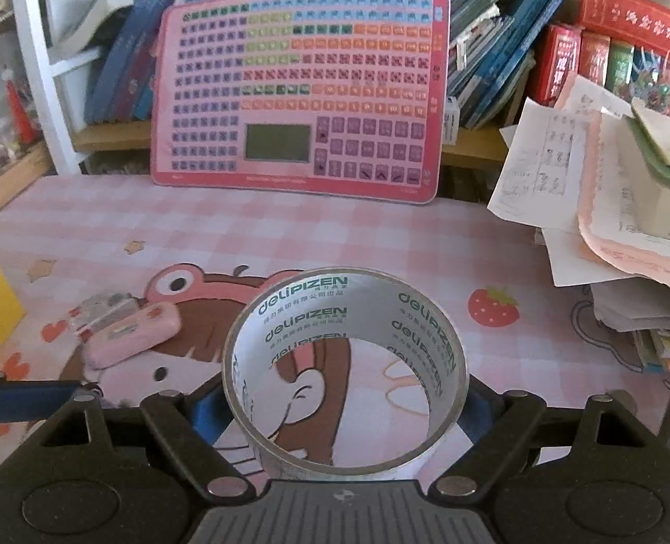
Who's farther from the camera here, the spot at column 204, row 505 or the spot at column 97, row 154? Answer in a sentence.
The spot at column 97, row 154 is more distant.
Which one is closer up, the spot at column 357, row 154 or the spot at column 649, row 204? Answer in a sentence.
I'd say the spot at column 649, row 204.
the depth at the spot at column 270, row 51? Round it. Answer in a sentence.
That's 0.34 m.
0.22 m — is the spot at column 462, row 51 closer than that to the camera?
No.
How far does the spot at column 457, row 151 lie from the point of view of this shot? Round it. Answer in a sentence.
The spot at column 457, row 151 sits about 0.36 m away.
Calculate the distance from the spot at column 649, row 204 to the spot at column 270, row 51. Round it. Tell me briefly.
Roughly 0.35 m.
